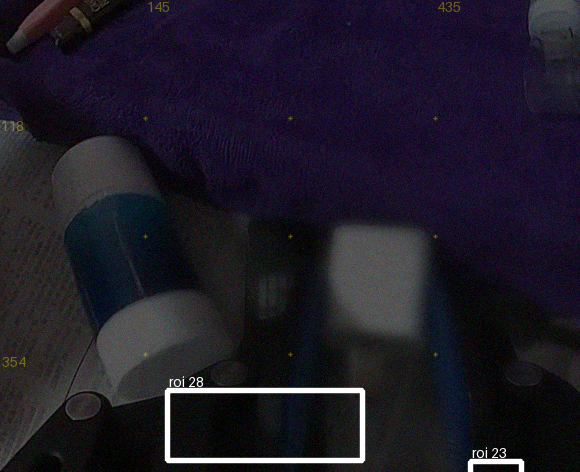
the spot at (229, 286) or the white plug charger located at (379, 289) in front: the white plug charger located at (379, 289)
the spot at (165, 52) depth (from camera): 19.8 centimeters
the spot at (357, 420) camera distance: 12.7 centimeters
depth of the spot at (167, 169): 15.3 centimeters
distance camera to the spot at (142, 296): 11.7 centimeters
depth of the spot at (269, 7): 19.9 centimeters
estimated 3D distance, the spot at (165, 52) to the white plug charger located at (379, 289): 14.6 centimeters
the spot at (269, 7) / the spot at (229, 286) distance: 12.7 centimeters
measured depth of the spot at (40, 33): 22.2 centimeters
